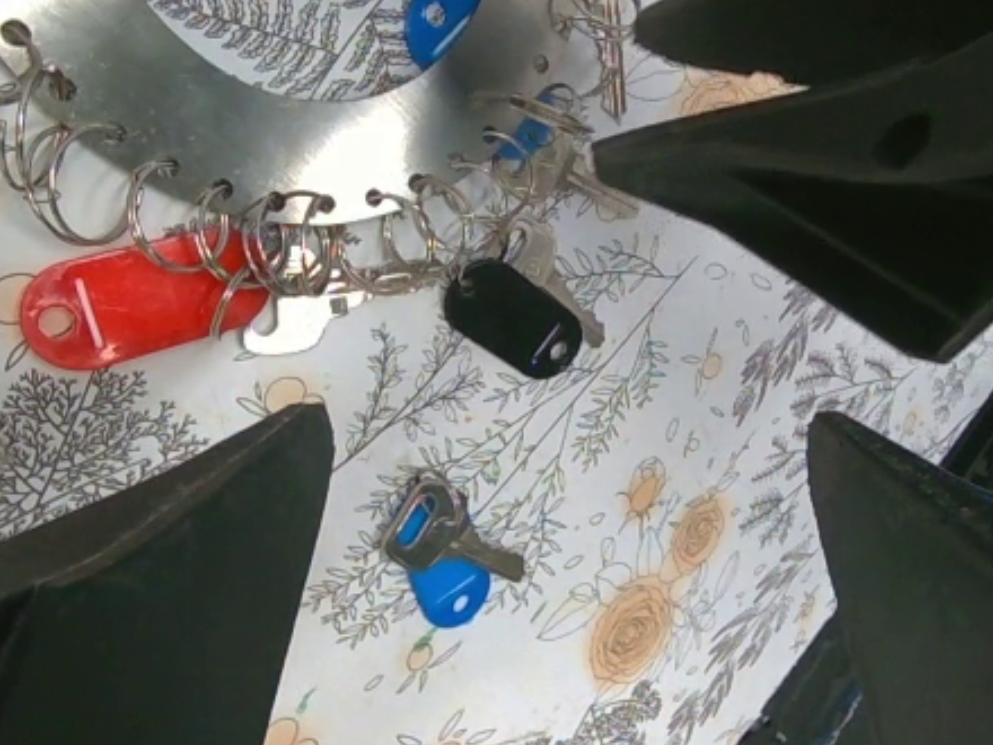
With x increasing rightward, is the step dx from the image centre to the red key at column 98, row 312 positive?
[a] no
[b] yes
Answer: a
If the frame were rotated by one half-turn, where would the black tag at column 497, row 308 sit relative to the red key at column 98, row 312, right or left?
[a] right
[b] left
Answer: b
